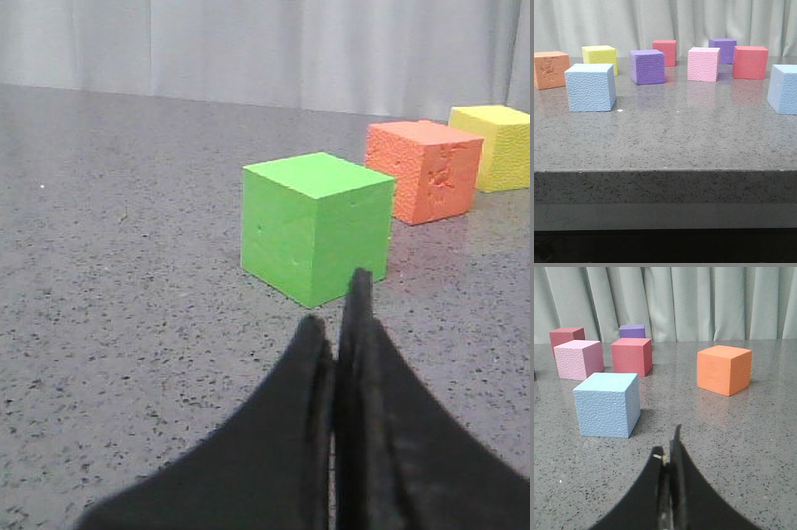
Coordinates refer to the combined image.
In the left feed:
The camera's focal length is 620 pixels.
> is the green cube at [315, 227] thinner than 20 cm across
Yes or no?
yes
